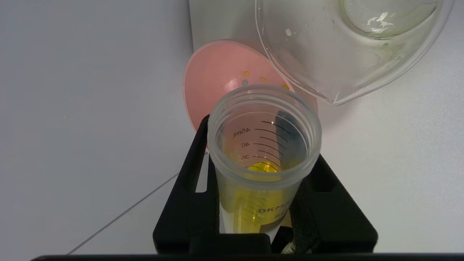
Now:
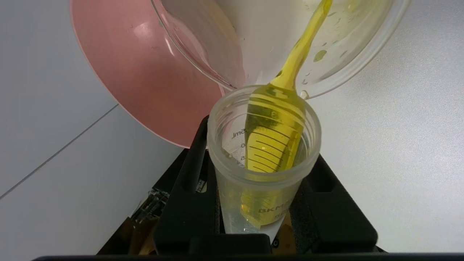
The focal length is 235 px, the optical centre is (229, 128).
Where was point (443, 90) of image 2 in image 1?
out of view
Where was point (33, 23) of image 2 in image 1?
[153, 90]
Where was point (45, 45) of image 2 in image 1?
[156, 105]
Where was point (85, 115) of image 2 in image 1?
[170, 166]
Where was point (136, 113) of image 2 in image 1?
hidden
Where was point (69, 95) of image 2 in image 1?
[162, 146]
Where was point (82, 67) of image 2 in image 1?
[175, 125]
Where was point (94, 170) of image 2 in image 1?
hidden
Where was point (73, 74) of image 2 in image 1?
[168, 130]
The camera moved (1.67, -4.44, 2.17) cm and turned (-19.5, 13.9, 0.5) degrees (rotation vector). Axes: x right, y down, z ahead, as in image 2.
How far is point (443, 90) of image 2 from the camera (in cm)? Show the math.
Match in image 1: out of view, so can't triangulate
Depth ≈ 15.5 cm
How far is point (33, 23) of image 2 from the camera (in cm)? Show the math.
Match in image 1: (153, 90)
Lens distortion: small
Without the rotation = (153, 90) rotated by (19.5, -13.9, -0.5) degrees = (66, -12)
Parallax in y = -12 − 23 = -35 px
Pixels from centre = -12 − 128 = -140 px
Depth = (focal length × move down − pixels from centre × move ahead) / parallax = (235 × (-4.44) − (-140) × 2.17) / (-35) = (-1043.4 − (-303.8)) / (-35) = -739.6 / (-35) = 21.1 cm
